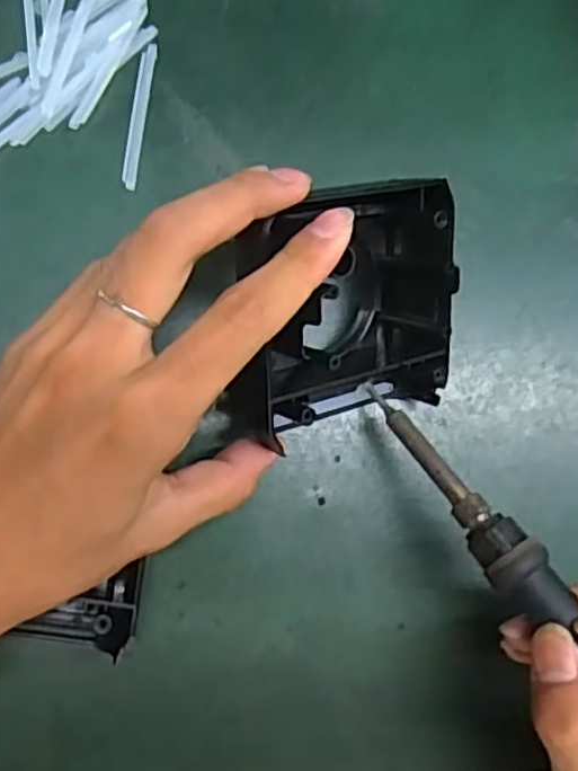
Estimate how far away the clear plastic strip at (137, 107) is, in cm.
32.8
